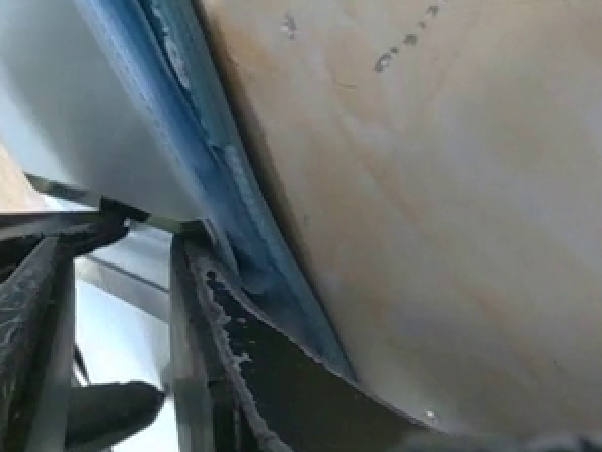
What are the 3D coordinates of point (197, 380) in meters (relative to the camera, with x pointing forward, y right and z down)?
(0.101, -0.012, 0.017)

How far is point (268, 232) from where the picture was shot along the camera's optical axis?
0.123 meters

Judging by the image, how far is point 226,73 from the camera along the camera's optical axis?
0.117 m

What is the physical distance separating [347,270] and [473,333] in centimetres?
2.1

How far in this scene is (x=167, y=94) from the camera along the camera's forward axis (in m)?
0.118

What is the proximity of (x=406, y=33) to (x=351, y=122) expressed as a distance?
1.7cm

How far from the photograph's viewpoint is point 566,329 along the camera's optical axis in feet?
0.297

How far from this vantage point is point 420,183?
9.6cm

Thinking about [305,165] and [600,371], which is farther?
[305,165]

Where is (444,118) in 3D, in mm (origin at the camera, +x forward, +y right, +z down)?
(87, 13, -10)

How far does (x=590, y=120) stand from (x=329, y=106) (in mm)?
34

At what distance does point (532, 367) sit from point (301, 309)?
3.9 centimetres

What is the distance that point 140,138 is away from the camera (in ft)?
0.417

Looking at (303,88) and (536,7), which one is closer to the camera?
(536,7)

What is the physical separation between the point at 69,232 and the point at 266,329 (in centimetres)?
6.1

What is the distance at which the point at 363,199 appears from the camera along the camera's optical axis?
0.106 m

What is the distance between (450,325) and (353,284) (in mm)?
17

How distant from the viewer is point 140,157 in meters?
0.131

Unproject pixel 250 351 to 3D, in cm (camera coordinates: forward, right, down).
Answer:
(9.7, -0.6, 1.3)

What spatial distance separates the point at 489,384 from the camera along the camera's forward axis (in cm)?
10.6

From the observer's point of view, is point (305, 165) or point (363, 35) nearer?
point (363, 35)
